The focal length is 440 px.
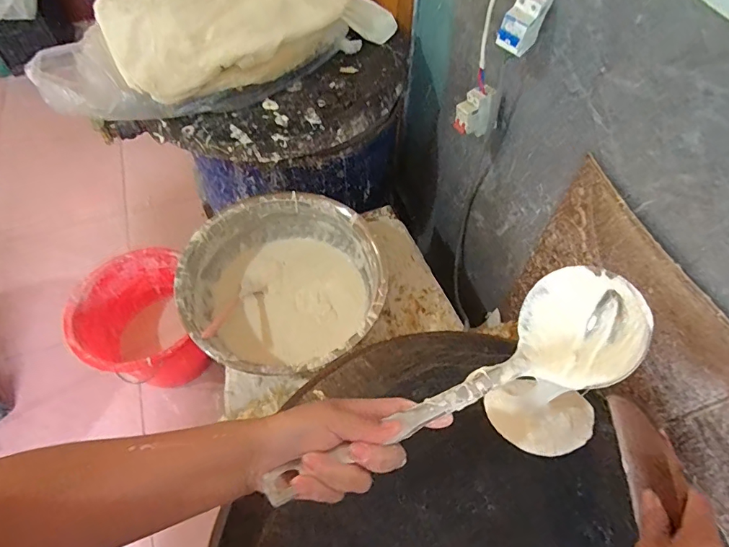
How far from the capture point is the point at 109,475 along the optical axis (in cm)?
34.0

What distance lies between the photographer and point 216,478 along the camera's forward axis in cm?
34.8

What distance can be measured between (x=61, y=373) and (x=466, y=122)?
146.2cm

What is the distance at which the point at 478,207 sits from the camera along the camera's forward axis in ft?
3.27

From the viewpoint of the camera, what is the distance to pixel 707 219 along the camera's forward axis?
49.3 cm

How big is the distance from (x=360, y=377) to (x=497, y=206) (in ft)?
1.76

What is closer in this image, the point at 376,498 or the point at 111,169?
the point at 376,498

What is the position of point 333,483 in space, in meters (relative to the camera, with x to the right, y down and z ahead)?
(-0.024, 0.162, 0.345)

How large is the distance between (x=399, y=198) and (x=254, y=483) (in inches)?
49.93

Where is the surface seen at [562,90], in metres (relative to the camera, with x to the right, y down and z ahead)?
(0.292, -0.270, 0.651)

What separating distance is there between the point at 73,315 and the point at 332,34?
98.8 centimetres

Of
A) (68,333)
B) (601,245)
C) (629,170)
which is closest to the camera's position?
(629,170)

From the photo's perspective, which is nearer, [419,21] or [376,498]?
[376,498]

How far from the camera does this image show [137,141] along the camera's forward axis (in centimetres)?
179.9

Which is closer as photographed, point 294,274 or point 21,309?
point 294,274

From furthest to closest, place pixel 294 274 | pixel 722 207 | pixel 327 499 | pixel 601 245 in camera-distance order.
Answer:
pixel 294 274
pixel 601 245
pixel 722 207
pixel 327 499

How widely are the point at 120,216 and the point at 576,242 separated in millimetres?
1866

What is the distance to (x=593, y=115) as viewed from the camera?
60.4cm

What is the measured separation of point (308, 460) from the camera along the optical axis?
0.36 metres

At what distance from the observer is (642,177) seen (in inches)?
21.91

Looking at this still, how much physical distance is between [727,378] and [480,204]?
57.2 centimetres

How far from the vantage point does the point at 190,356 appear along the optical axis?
126.8 cm

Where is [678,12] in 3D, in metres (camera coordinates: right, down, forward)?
(0.318, -0.264, 0.445)
